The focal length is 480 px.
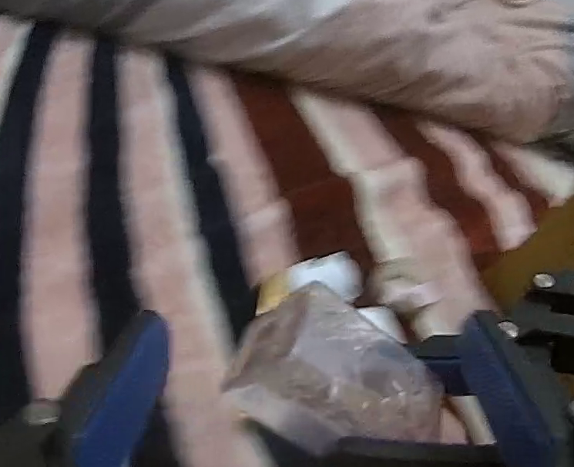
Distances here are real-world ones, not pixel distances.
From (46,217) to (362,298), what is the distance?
20.8cm

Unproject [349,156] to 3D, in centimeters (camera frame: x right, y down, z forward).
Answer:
(5.6, -6.8, 41.5)

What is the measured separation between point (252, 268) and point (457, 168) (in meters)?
0.281

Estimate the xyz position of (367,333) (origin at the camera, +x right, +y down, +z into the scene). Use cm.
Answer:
(2.0, 2.6, 11.8)

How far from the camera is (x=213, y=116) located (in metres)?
0.388

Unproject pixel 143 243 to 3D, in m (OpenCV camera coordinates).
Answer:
(-0.086, 0.007, 0.275)

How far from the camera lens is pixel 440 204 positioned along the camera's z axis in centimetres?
41.1

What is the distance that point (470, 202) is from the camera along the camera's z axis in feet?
1.409

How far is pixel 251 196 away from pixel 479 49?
389mm

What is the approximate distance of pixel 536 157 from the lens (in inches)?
24.11

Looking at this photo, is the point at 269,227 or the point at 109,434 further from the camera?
the point at 269,227

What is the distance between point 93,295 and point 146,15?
28.8 centimetres

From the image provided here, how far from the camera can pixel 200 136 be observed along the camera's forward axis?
0.363 meters

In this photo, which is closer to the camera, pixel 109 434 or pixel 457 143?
pixel 109 434

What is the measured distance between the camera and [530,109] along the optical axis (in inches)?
21.95

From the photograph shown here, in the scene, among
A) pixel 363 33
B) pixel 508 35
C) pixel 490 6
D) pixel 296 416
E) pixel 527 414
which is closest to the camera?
pixel 527 414

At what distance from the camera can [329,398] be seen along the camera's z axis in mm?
108

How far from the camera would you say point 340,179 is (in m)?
0.378

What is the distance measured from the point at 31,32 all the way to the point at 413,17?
403 millimetres

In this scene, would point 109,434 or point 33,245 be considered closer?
point 109,434

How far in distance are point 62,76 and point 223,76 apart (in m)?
0.161

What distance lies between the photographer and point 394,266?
333 mm

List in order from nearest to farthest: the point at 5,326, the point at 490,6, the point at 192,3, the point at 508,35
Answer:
the point at 5,326
the point at 192,3
the point at 508,35
the point at 490,6
